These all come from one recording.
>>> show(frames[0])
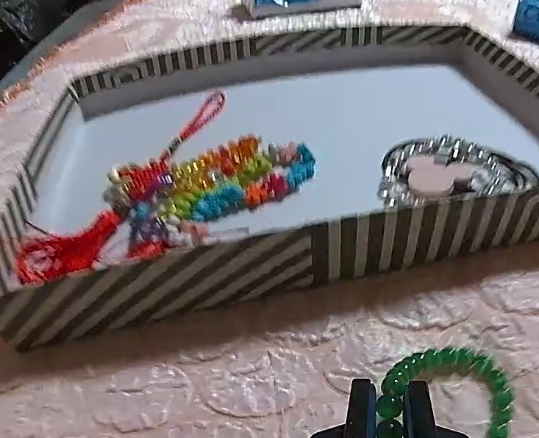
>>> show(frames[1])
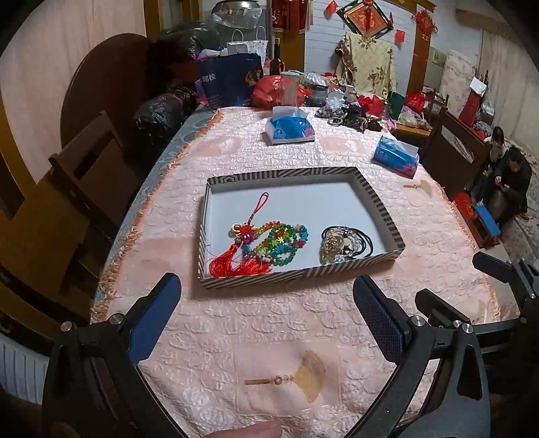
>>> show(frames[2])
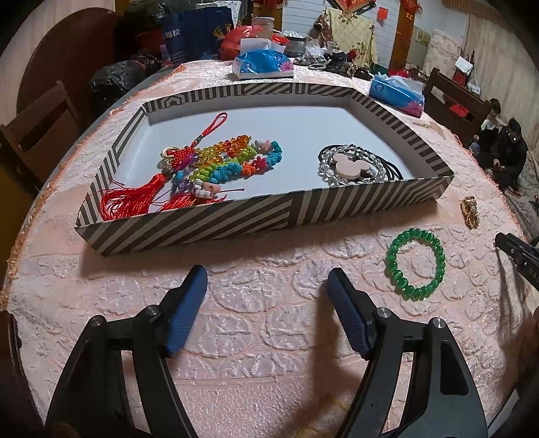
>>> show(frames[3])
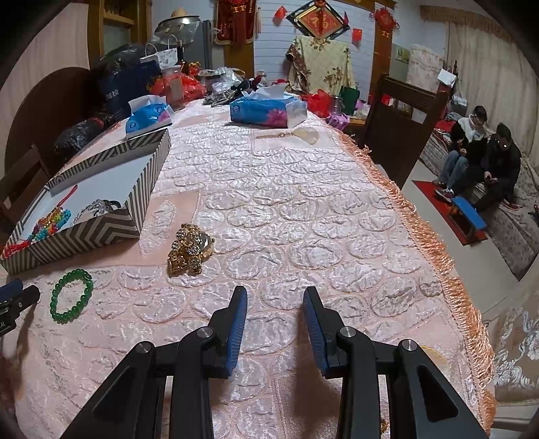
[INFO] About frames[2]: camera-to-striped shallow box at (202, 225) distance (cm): 12
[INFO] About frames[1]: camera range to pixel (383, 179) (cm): 46
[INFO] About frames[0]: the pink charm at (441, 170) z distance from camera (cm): 23
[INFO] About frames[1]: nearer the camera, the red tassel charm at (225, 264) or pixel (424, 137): red tassel charm at (225, 264)
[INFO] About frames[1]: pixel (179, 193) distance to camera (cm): 44
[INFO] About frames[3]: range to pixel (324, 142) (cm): 30
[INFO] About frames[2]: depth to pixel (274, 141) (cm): 19
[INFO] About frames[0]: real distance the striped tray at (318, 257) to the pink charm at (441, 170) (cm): 10
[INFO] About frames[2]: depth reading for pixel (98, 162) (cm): 20
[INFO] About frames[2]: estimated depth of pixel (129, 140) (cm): 19
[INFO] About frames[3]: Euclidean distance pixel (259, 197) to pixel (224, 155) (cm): 11
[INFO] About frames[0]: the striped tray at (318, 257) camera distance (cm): 18
